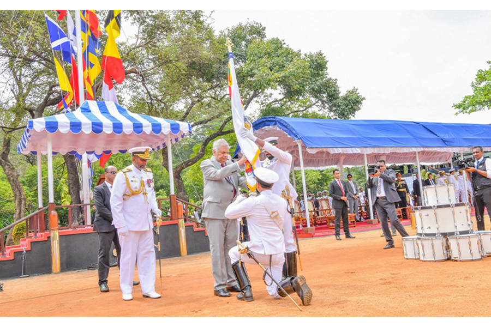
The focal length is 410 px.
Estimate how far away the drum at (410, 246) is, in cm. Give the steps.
Endpoints: (409, 236), (412, 259)
Actual size ≈ 38.7 cm
Size in the image = √((412 − 409)² + (259 − 236)²) = 23 px
Distance from the camera = focal length × actual size / size in the image = 410 × 38.7 / 23 = 689.9 cm
